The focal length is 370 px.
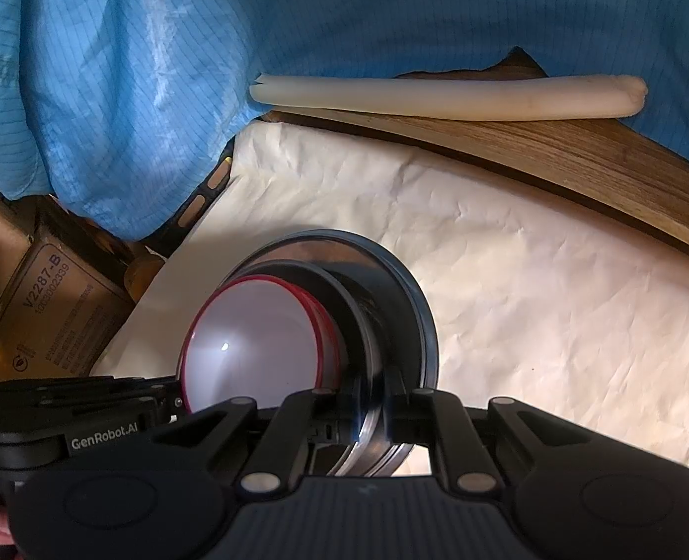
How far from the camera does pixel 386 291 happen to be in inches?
7.61

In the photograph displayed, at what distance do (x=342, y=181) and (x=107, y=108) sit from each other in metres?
0.177

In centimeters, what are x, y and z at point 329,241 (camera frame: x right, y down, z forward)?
(-0.9, -2.3, 22.0)

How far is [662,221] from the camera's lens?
4.43 inches

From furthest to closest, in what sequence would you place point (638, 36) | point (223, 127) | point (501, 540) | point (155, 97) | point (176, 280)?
point (176, 280) → point (223, 127) → point (155, 97) → point (638, 36) → point (501, 540)

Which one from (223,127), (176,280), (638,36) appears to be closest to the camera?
(638,36)

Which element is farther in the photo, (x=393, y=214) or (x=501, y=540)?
(x=393, y=214)

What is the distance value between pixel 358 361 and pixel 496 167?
0.146 m

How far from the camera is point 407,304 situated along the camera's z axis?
0.608 ft

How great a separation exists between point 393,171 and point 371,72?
0.239 feet

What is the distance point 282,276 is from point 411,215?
10.3cm

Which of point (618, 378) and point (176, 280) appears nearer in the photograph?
point (618, 378)

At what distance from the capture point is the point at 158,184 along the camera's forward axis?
0.249m

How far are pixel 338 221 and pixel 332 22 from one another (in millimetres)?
140

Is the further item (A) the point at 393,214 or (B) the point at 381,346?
(A) the point at 393,214

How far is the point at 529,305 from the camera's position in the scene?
0.181 m

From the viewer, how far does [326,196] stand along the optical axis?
27.5cm

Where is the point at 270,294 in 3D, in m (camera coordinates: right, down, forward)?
(-0.032, 0.006, 0.156)

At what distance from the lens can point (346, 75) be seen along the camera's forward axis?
0.685ft

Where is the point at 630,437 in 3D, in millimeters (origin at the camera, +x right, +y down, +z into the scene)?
(144, 81, 131)

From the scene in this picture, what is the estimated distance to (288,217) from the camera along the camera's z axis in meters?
0.284

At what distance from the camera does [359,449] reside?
13.4 centimetres

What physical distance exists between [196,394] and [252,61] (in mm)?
204
